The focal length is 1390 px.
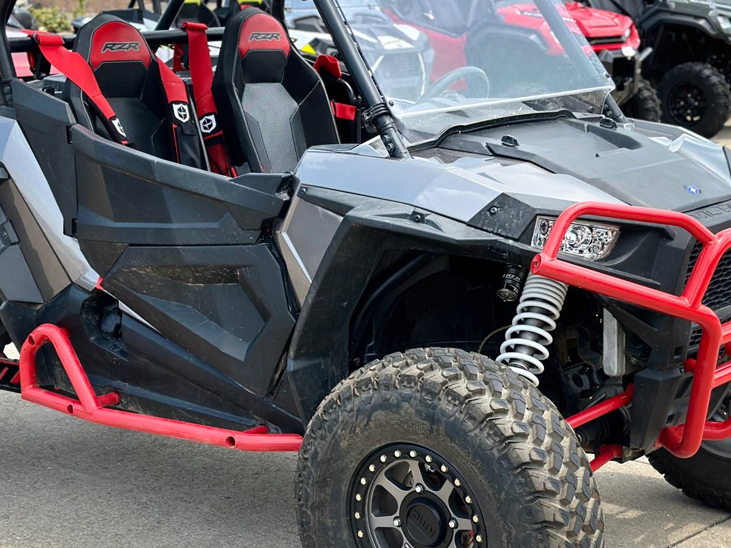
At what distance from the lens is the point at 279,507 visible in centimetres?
471

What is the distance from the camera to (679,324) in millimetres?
3612

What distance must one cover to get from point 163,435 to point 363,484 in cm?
124

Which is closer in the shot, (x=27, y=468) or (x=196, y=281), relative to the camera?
(x=196, y=281)

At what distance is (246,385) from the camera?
4.12 m

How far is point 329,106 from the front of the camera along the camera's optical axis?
194 inches

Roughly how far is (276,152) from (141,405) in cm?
100

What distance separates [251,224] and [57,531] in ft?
4.24

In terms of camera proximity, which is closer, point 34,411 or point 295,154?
point 295,154

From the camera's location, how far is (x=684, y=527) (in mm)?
4574

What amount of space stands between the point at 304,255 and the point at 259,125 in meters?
1.07

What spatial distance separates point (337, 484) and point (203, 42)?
213cm

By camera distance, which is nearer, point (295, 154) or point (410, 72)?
point (410, 72)

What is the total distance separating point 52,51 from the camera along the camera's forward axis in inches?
182

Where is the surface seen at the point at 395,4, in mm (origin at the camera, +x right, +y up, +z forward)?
(90, 807, 4182)

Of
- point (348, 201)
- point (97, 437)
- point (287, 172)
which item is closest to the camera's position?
point (348, 201)

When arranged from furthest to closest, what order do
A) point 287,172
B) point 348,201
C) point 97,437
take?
point 97,437
point 287,172
point 348,201

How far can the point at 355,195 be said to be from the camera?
148 inches

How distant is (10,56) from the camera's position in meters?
4.72

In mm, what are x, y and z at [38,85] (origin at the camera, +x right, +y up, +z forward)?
(-1114, 644, 4722)

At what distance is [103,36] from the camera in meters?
4.73

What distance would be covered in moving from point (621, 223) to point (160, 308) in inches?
58.6

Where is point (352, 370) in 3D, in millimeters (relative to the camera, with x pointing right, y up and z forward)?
(-39, -286, 4146)
